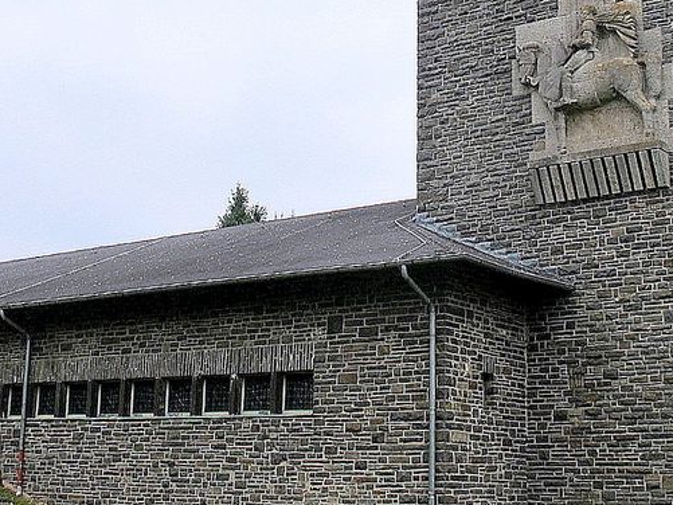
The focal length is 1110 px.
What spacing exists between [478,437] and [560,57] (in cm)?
564

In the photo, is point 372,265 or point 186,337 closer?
point 372,265

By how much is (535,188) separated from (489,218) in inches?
34.7

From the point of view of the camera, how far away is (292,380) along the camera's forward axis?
1545 centimetres

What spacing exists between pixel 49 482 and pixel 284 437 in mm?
4531

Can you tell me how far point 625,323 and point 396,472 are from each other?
3.72 meters

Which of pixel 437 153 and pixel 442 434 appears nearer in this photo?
pixel 442 434

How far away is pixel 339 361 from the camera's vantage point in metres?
14.9

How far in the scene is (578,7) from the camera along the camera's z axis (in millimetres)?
16085

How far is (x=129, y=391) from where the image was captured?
17.1 metres

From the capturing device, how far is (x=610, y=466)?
14754mm

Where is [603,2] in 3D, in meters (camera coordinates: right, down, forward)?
(3.89, -3.64, 15.92)

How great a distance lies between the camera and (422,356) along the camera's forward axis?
14.2m

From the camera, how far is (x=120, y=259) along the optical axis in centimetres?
2120

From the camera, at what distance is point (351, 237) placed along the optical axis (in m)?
17.0

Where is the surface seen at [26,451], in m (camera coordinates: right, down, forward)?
(-4.93, 3.17, 17.91)

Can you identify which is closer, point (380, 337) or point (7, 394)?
point (380, 337)

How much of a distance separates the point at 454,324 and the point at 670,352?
2906 millimetres

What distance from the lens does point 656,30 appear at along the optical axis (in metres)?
15.5

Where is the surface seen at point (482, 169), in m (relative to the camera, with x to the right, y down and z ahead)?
(2.21, -1.24, 16.62)

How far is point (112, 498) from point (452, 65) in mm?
8349
